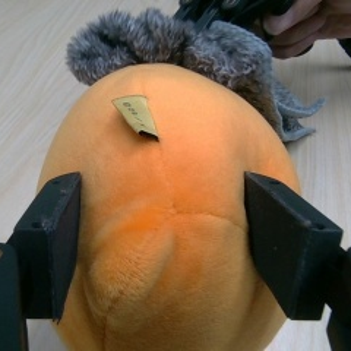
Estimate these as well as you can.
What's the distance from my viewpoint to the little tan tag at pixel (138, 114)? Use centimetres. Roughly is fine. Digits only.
9
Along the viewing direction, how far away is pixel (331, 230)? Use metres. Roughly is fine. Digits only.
0.07
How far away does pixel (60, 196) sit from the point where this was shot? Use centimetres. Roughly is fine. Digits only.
8
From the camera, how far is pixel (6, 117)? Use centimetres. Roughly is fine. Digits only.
27
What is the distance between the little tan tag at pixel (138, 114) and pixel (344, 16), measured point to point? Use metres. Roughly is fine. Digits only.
0.22
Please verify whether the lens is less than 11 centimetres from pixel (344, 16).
Nope.
